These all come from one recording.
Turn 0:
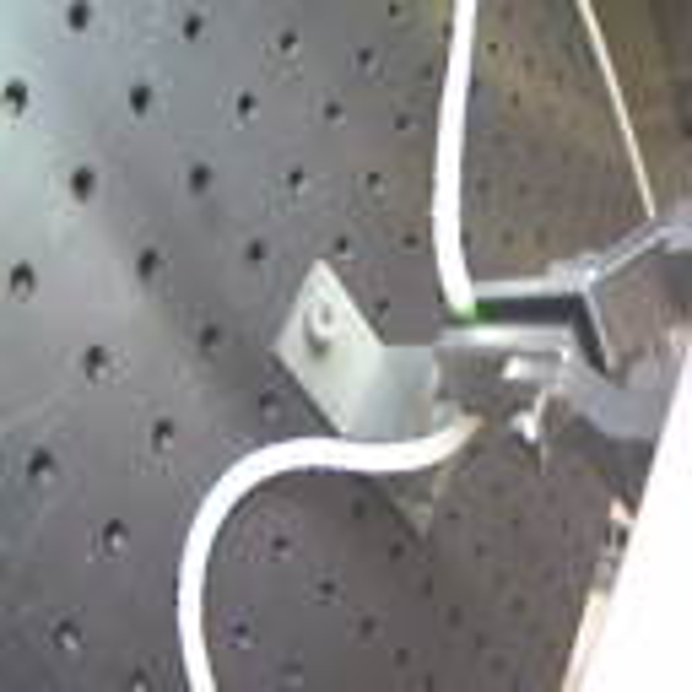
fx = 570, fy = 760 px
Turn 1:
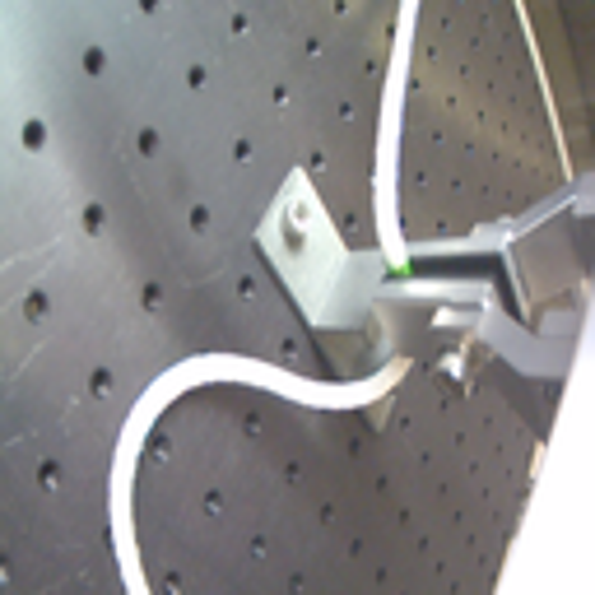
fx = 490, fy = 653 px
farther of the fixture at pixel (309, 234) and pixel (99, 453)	the fixture at pixel (309, 234)
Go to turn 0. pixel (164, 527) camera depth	0.149 m
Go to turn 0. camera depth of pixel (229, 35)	0.161 m
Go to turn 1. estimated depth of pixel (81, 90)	0.125 m
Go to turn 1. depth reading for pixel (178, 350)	0.147 m
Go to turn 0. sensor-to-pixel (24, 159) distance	0.123 m
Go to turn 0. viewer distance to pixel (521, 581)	0.274 m
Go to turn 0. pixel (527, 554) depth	0.276 m
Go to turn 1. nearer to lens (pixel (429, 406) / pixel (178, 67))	pixel (178, 67)
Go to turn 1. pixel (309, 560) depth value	0.183 m
